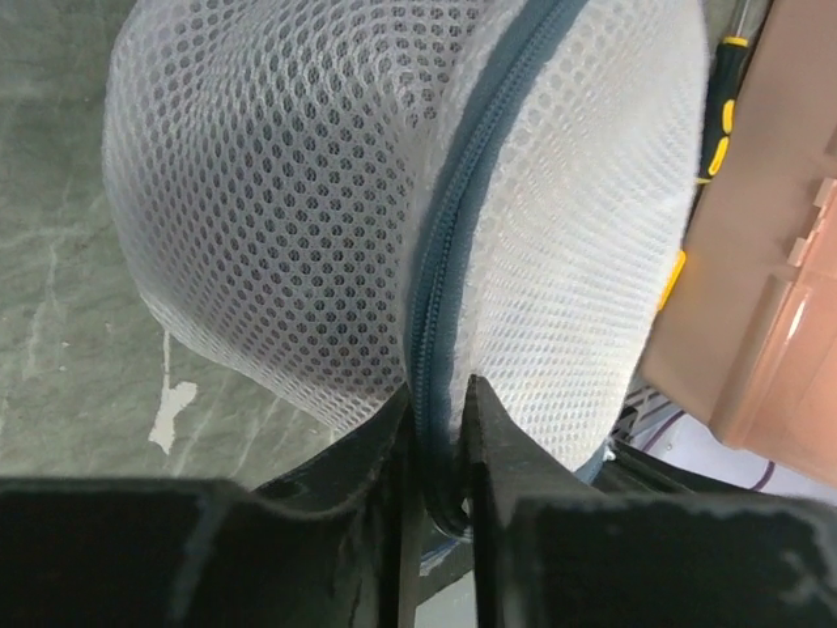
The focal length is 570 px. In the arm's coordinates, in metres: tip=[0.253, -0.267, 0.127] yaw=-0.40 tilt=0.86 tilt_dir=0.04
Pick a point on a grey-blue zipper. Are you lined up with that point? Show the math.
Grey-blue zipper: pixel (540, 25)
Where the gripper would land if lowered vertically: (240, 250)
Gap right in the picture ≈ 0.009 m
Gap up in the picture ≈ 0.085 m
Picture right, in the arm's axes = (cos(yaw), sin(yaw)) = (cos(-0.40), sin(-0.40)) = (0.921, -0.389)
Picture up, in the arm's axes = (-sin(yaw), cos(yaw)) = (0.389, 0.921)
Move = gap right · picture right + gap up · picture up = 0.009 · (0.921, -0.389) + 0.085 · (0.389, 0.921) = (0.041, 0.075) m
Goal = tip + move = (0.253, -0.267) + (0.041, 0.075) = (0.294, -0.192) m
Distance to move = √(0.041² + 0.075²) = 0.085 m
Lined up (within 0.02 m)? 0.085 ≥ 0.02, so no
